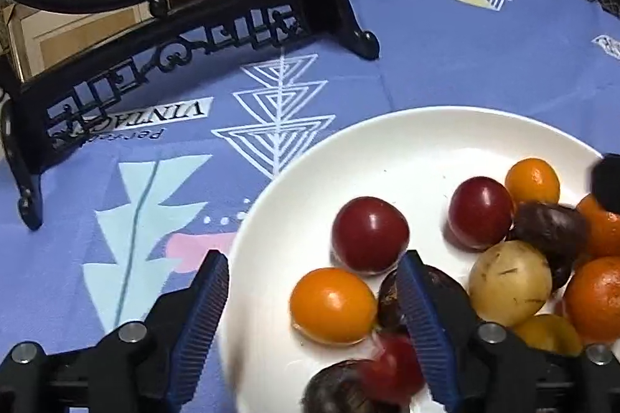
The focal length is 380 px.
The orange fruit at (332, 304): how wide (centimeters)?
3.9 cm

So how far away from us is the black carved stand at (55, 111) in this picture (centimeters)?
30.9 cm

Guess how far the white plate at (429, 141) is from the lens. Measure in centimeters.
24.8 cm

